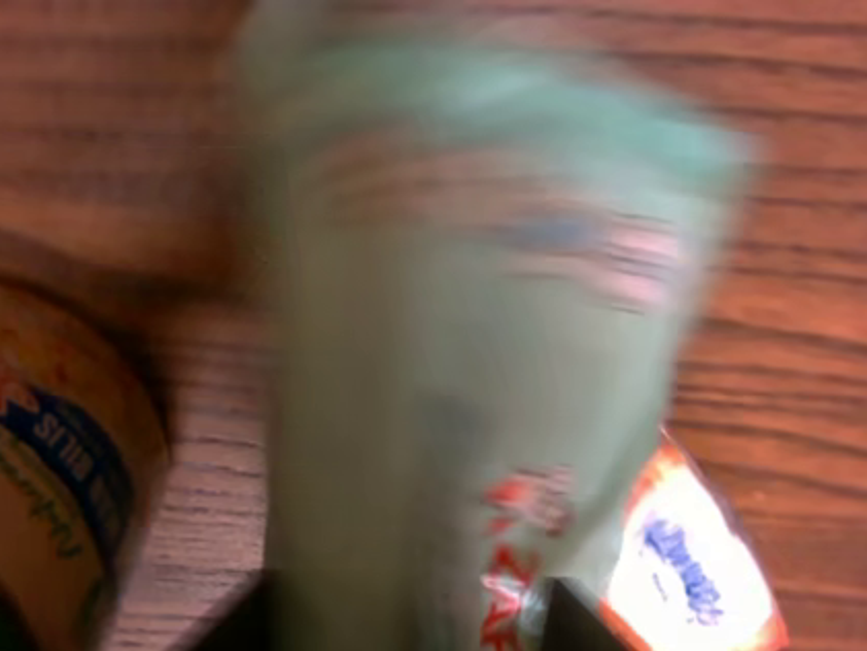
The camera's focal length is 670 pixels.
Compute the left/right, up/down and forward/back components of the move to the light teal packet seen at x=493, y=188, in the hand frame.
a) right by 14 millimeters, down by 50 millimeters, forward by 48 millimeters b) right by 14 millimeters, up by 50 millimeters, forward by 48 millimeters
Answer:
b
